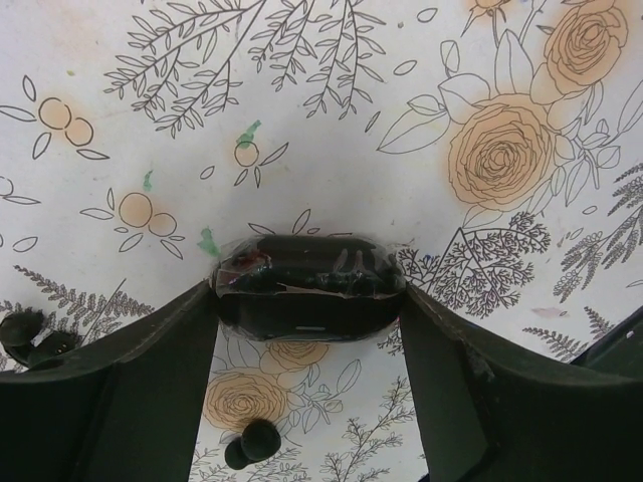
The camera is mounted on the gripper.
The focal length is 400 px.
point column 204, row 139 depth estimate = 126mm
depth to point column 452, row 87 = 127mm
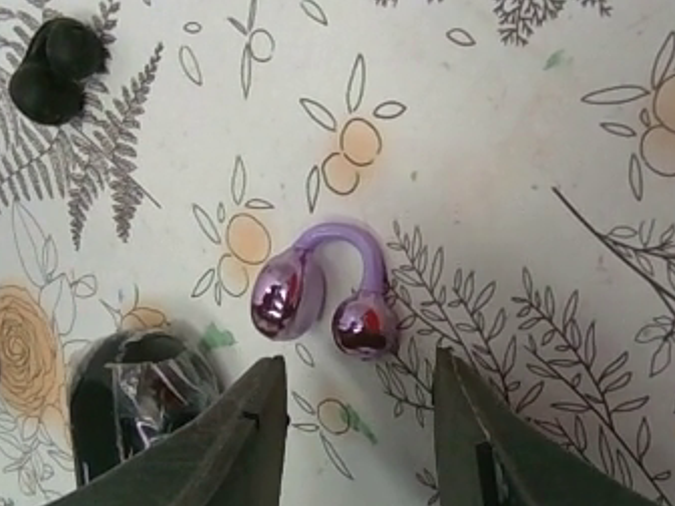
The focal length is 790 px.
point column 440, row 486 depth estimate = 138mm
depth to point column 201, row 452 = 95mm
